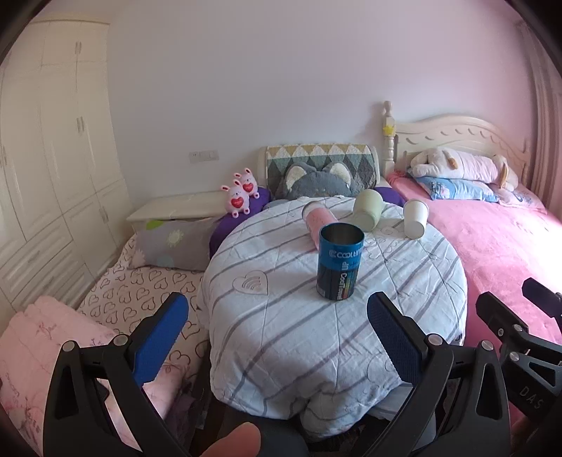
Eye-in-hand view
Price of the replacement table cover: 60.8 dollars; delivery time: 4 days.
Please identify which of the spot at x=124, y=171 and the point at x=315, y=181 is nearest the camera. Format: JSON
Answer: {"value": "point at x=315, y=181"}
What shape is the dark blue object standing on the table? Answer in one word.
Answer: Cylindrical
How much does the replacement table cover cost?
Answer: The replacement table cover costs 60.8 dollars.
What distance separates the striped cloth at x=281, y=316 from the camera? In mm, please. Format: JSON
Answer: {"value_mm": 311}
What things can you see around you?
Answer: I can see a table with a striped cover, a dark blue cylinder, several pale cylindrical items, plush toys, a pink bed, pillows and white wardrobes.
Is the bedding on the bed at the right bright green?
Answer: No, the bedding on the bed at the right is pink.
